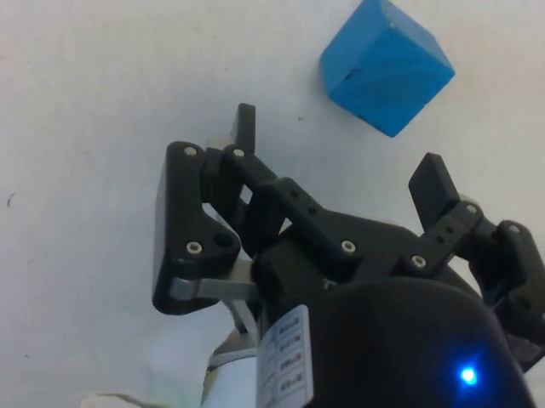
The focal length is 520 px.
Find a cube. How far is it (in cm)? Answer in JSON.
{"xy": [385, 66], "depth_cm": 26.6}
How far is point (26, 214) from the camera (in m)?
0.399
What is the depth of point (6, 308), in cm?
47.5
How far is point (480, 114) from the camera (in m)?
0.347
